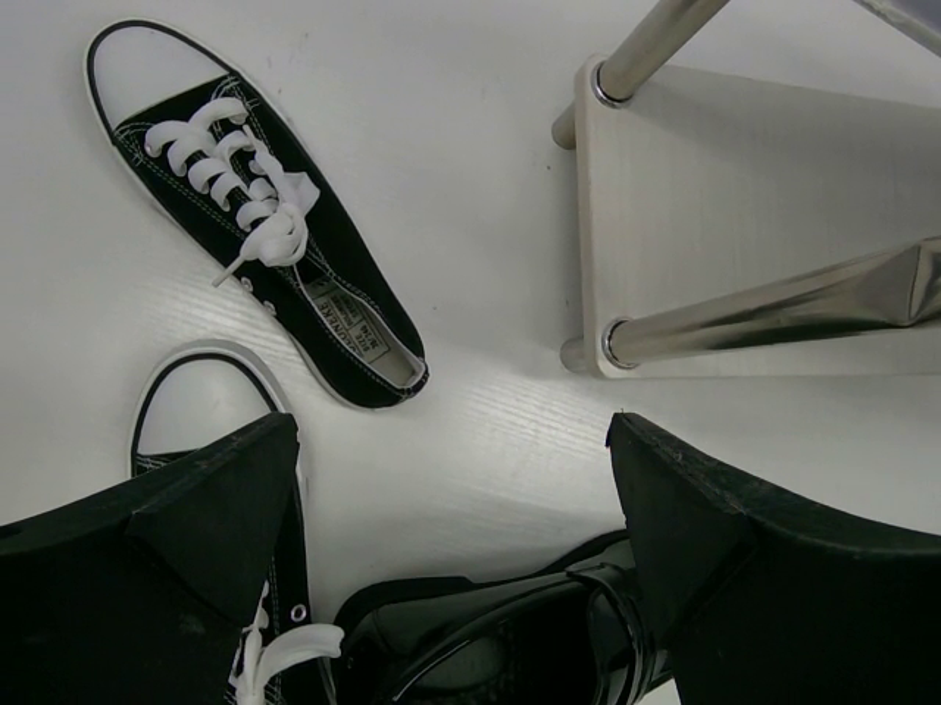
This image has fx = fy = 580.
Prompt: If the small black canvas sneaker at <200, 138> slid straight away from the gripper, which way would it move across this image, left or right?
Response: left

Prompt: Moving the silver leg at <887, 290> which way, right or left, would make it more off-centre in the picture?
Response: right

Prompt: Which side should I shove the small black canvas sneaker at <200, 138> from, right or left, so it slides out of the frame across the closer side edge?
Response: right

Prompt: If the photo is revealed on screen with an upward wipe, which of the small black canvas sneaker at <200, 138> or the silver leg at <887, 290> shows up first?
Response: the silver leg

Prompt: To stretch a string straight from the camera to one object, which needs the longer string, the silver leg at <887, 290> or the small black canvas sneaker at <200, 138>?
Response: the small black canvas sneaker

